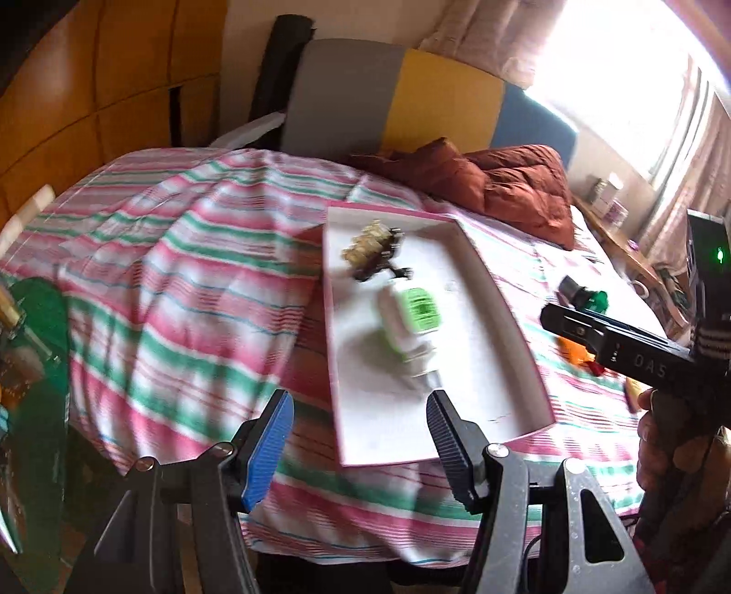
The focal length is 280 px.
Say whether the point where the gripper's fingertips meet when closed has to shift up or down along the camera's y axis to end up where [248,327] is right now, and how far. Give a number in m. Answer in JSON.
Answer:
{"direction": "up", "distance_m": 0.027}

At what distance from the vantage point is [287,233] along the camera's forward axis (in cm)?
31.8

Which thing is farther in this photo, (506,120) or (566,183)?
(506,120)

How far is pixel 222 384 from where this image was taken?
0.188m

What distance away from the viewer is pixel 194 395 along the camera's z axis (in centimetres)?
17.9

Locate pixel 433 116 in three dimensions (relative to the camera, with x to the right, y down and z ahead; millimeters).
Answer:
(257, -706, 768)

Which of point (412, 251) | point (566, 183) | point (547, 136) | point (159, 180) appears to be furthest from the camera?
point (547, 136)

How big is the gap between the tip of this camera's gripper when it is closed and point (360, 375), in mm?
88

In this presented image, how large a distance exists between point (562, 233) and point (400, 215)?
0.426 meters

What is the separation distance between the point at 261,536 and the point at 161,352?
0.165 m

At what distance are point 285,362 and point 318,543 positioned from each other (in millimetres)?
140

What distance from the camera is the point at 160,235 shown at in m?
0.284

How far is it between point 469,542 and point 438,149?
0.525 metres

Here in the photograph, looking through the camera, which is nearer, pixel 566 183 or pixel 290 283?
pixel 290 283

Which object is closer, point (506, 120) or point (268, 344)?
point (268, 344)

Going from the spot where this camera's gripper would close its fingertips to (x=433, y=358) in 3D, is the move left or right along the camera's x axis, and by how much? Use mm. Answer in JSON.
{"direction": "right", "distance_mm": 58}

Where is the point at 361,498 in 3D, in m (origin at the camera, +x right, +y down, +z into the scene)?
(0.001, 0.119, 0.160)

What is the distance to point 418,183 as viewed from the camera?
1.481ft

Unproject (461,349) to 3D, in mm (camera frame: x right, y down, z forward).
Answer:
(96, 29, 254)

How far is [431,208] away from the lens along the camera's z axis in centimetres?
44.0

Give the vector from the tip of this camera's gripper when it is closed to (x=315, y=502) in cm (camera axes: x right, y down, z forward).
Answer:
(-2.9, 8.6, 2.5)

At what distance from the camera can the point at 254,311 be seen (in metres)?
0.240

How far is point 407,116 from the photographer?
784 millimetres

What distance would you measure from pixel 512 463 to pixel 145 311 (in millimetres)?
286

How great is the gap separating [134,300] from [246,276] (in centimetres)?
12.6

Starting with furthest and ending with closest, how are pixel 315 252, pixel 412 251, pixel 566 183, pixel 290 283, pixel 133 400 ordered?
pixel 566 183, pixel 412 251, pixel 315 252, pixel 290 283, pixel 133 400

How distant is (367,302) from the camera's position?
26.8 centimetres
